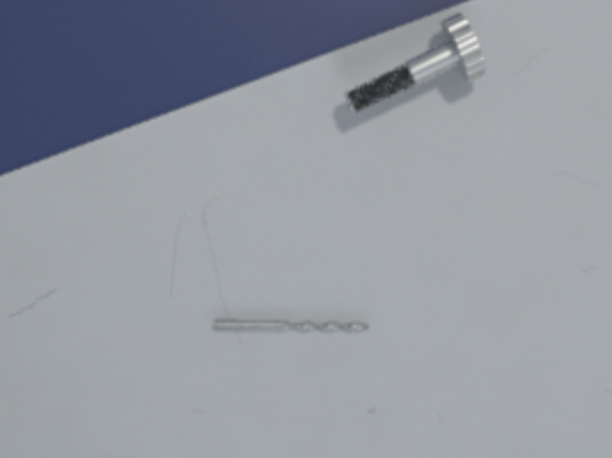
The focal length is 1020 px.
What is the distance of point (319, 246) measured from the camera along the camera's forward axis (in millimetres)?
322

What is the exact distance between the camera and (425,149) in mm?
319

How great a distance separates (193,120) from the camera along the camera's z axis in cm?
31.6

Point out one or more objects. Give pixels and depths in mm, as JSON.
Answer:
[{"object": "bolt", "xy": [425, 65], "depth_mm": 302}]

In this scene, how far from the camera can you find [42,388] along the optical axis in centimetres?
32.6

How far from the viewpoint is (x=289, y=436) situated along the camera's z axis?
330 mm

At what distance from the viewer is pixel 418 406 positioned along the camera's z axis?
33.0 centimetres
